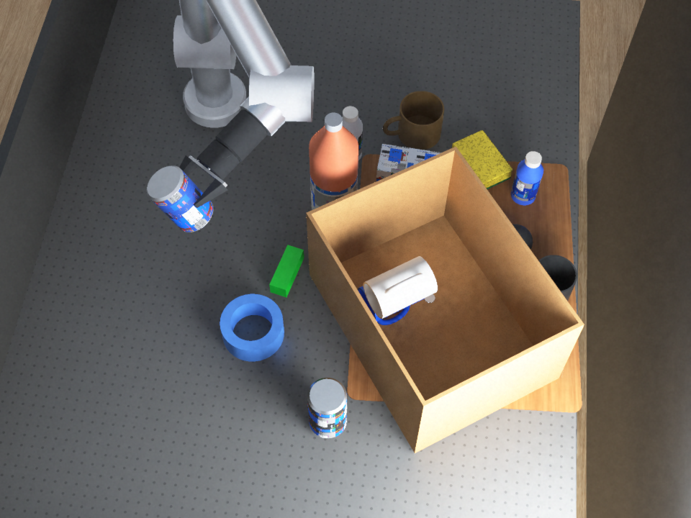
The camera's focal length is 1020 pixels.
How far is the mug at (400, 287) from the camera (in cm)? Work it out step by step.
True span ≈ 6.7 cm
Opposite edges: (392, 269), (409, 304)
Apparent span = √((409 − 392)² + (304 − 269)²) = 39 px
Depth = focal length × true span / apparent span = 1020 × 6.7 / 39 = 175.2 cm
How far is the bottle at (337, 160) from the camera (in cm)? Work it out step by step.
True span ≈ 8.6 cm
Opposite edges: (309, 162), (358, 159)
Apparent span = √((358 − 309)² + (162 − 159)²) = 49 px
Depth = focal length × true span / apparent span = 1020 × 8.6 / 49 = 179.0 cm
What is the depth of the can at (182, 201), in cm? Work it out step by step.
True span ≈ 12.4 cm
Opposite edges: (155, 173), (205, 224)
Apparent span = √((205 − 155)² + (224 − 173)²) = 71 px
Depth = focal length × true span / apparent span = 1020 × 12.4 / 71 = 178.1 cm
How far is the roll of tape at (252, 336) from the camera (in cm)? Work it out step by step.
True span ≈ 12.2 cm
Opposite edges: (252, 294), (252, 360)
Apparent span = 360 − 294 = 66 px
Depth = focal length × true span / apparent span = 1020 × 12.2 / 66 = 188.5 cm
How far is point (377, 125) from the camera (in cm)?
211.4
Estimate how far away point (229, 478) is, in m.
1.738
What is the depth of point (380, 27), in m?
2.248
